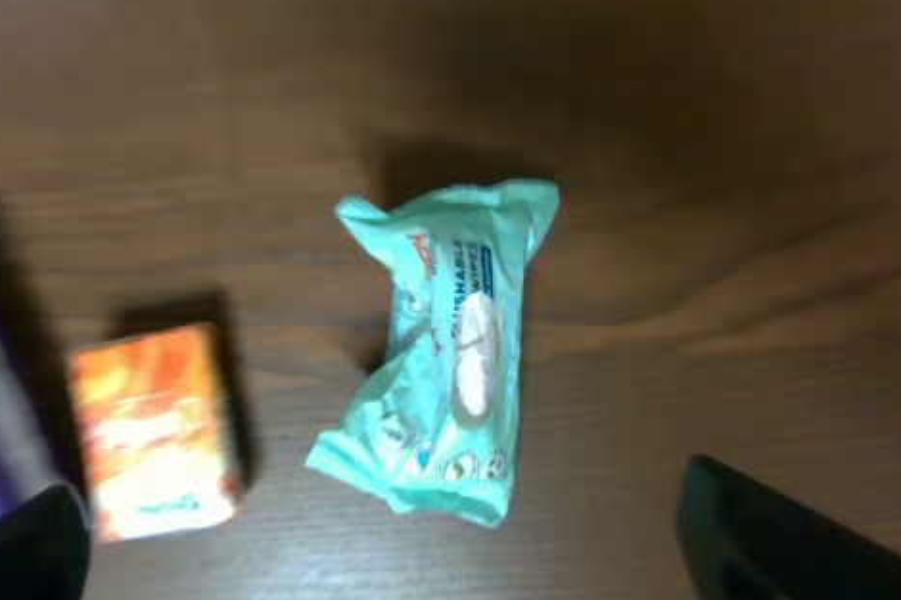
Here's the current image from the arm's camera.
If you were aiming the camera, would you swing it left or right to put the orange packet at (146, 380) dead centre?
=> left
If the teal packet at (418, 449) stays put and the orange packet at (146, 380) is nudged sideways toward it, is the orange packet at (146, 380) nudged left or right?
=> right
